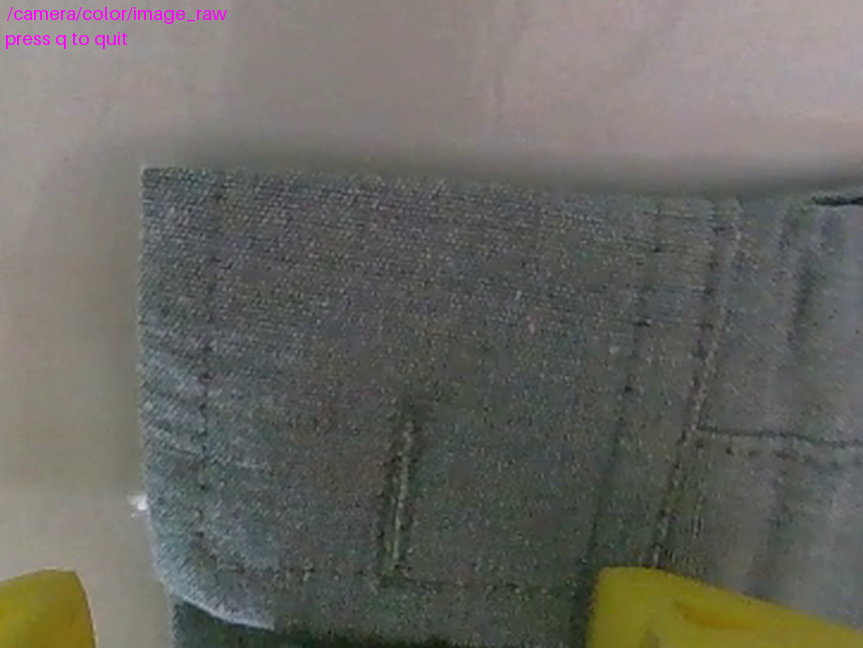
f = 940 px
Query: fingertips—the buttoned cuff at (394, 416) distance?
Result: Close to 22 millimeters.
